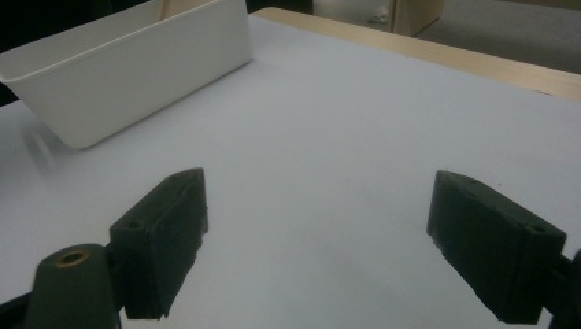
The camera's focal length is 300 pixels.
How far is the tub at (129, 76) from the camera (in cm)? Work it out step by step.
Real span ≈ 25.7 cm
Edge pixels: (28, 105), (249, 28)
Span in the image = √((249 − 28)² + (105 − 28)²) = 234 px
Distance from the camera = focal length × real span / span in the image = 300 × 25.7 / 234 = 32.9 cm
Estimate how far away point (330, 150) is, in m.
0.283
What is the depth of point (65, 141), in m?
0.314
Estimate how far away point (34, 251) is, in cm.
24.3
